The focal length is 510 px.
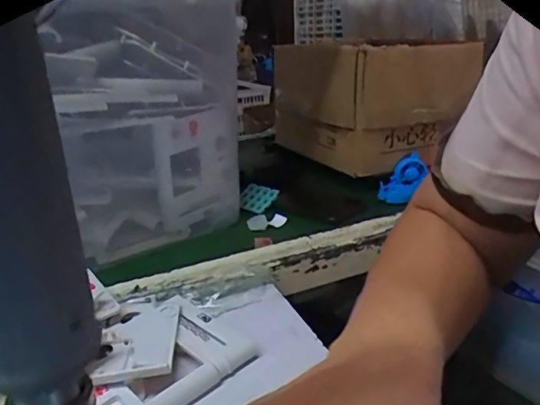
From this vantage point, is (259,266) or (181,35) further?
(181,35)

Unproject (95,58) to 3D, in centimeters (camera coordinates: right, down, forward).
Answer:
(-19.1, -15.7, 55.4)

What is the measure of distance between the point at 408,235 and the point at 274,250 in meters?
0.237

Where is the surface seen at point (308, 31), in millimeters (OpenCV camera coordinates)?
(158, -697, 2066)

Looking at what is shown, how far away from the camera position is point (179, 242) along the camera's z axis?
0.644 m

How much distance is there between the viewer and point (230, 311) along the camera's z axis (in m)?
0.502

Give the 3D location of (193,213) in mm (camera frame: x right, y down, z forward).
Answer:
(-99, 14, 655)

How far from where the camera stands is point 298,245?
0.592 meters

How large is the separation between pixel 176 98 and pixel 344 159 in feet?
0.906

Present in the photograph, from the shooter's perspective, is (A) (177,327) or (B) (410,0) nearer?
(A) (177,327)

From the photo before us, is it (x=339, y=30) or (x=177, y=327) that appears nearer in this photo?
(x=177, y=327)

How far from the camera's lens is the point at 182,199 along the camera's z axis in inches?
25.07

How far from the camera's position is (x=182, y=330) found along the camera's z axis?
1.485 ft

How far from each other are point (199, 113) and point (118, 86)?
113 millimetres

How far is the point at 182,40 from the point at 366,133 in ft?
0.930

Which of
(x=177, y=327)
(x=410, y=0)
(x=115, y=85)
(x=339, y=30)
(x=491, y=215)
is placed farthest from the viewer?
(x=339, y=30)

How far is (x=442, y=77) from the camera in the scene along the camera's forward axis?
75.4 centimetres

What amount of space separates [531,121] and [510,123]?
17mm

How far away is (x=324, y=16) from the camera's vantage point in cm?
205.3

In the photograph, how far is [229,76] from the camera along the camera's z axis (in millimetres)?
679

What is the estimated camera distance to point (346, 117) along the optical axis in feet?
2.412

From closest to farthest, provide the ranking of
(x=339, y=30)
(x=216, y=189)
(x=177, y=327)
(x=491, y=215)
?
(x=491, y=215) → (x=177, y=327) → (x=216, y=189) → (x=339, y=30)

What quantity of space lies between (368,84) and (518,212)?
408 mm
